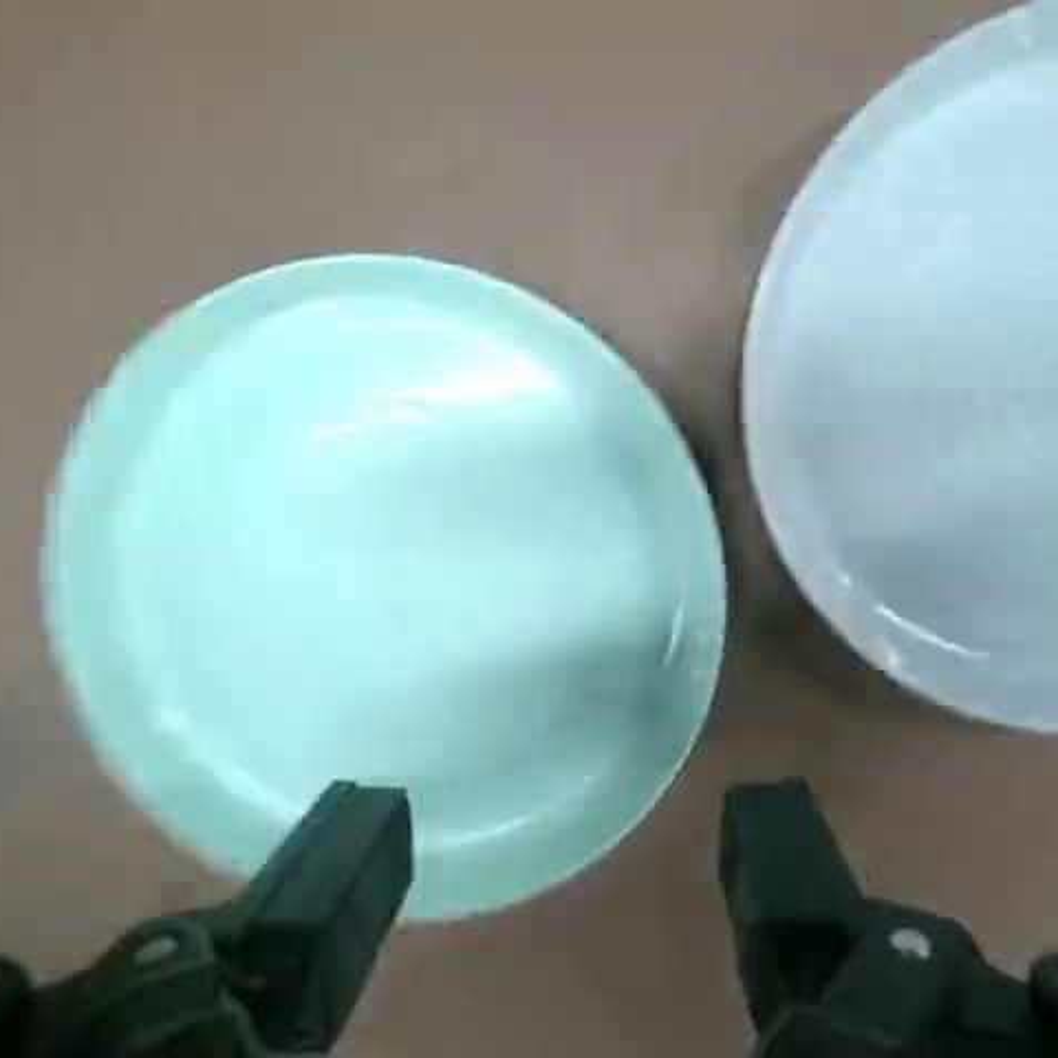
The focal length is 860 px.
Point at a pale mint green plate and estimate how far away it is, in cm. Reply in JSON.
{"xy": [382, 530], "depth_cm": 24.7}
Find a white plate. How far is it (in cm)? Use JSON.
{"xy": [1032, 375], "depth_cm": 23.2}
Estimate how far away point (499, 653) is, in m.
0.252
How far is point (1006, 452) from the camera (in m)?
0.235
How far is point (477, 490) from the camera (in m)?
0.243
